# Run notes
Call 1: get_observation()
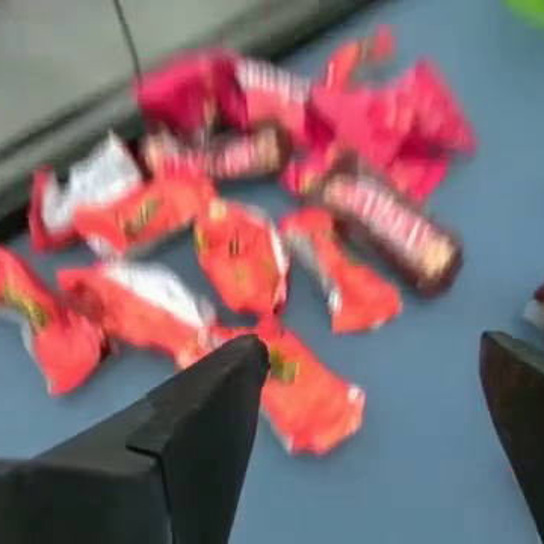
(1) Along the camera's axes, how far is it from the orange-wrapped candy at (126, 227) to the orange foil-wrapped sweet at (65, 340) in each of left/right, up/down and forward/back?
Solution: left by 1.3 cm, down by 5.1 cm and back by 3.2 cm
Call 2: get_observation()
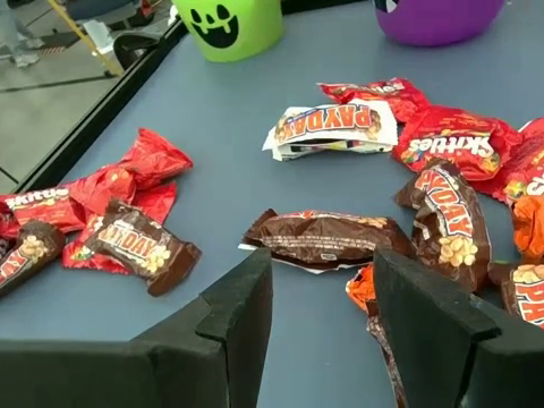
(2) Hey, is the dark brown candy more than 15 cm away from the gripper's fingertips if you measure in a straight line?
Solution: no
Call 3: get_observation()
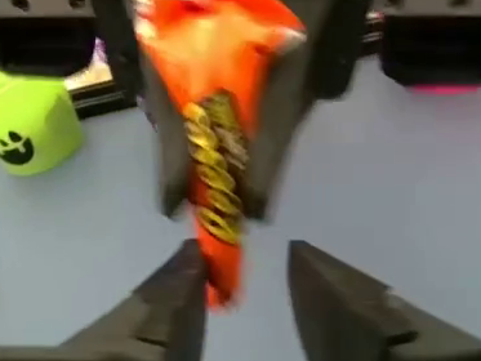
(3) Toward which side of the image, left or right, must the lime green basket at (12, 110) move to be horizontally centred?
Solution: right
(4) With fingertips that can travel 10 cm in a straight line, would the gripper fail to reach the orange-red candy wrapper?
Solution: no
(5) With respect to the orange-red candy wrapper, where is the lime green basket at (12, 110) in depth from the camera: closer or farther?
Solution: farther
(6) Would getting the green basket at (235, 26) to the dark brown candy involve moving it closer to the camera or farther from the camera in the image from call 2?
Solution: closer
